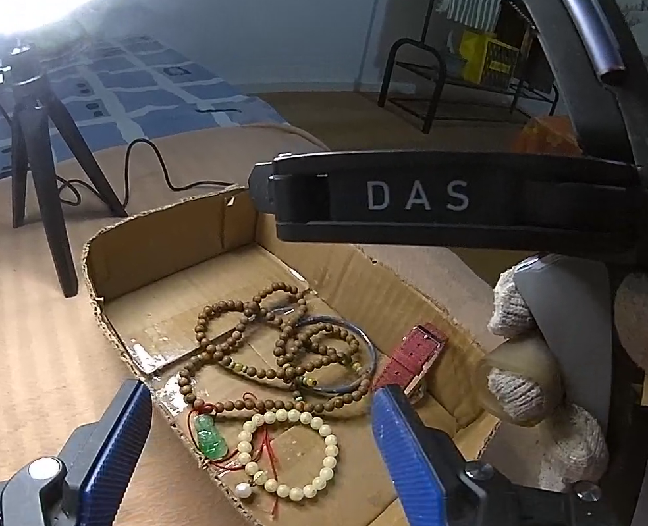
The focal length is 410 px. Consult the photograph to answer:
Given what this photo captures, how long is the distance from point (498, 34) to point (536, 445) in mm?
2376

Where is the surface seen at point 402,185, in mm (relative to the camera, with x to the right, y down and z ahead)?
(16, -15, 78)

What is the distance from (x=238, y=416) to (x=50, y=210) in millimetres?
217

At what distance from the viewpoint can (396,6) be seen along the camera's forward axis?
187.2cm

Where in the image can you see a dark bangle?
(366,357)

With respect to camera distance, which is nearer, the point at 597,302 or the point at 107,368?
the point at 597,302

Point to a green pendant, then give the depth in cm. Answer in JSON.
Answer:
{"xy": [211, 436], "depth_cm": 22.0}

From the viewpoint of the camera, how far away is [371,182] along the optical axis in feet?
0.264

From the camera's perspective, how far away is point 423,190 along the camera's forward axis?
0.251 ft

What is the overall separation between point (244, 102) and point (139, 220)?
526 millimetres

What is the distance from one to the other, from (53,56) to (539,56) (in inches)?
96.96

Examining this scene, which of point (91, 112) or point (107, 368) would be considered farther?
point (91, 112)

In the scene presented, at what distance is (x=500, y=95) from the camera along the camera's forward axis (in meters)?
2.626

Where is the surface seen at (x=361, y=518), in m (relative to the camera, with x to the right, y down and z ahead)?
(0.028, 0.147, 0.202)

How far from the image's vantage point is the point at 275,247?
14.09 inches

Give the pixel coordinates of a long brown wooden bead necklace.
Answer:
(231, 324)

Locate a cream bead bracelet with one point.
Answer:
(323, 462)

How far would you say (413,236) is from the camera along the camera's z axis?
0.260 feet

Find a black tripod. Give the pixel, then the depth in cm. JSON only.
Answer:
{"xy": [49, 204], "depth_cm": 26.5}

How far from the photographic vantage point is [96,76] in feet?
2.555

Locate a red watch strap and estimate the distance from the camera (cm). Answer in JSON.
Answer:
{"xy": [415, 347], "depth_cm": 23.3}

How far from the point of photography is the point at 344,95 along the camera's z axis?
78.50 inches

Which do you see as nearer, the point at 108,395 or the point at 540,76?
the point at 108,395
